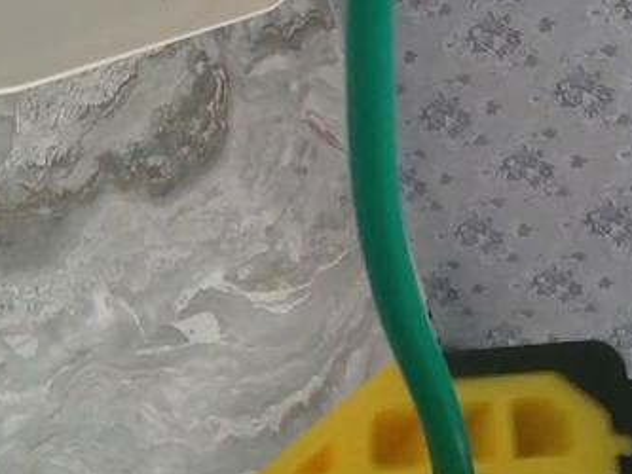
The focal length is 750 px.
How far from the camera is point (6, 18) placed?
39.5cm

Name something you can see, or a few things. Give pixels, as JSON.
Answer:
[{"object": "green cable", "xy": [386, 164]}]

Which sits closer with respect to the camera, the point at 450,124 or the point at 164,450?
the point at 164,450

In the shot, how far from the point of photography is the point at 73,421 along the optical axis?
0.414 meters

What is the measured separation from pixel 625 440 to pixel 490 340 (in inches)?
24.97

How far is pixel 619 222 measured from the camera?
60.1 cm

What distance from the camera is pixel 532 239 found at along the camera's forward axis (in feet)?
2.158

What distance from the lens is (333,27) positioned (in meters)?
0.596

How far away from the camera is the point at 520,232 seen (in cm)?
66.2

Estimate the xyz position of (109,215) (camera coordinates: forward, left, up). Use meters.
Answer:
(0.437, 0.112, 0.012)

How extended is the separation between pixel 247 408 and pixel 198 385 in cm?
4.5

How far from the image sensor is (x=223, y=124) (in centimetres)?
50.4

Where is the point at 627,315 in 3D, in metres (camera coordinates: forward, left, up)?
(0.633, -0.278, -0.071)

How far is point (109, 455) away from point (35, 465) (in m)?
0.041

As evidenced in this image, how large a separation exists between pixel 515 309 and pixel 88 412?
421mm

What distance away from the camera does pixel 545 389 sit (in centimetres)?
12.5

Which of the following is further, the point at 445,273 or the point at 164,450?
the point at 445,273

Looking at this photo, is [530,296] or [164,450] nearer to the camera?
[164,450]
